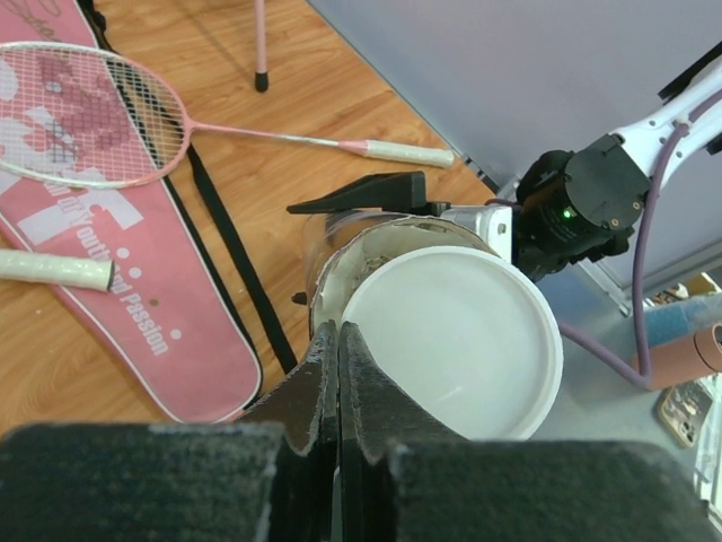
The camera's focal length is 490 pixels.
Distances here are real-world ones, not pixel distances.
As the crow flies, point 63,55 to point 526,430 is 63.7 cm.
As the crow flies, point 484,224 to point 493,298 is 12.7 cm.
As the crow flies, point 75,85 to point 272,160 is 24.1 cm.
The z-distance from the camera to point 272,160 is 64.6 cm.
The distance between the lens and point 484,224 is 26.6 cm.
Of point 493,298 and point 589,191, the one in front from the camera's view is point 493,298.
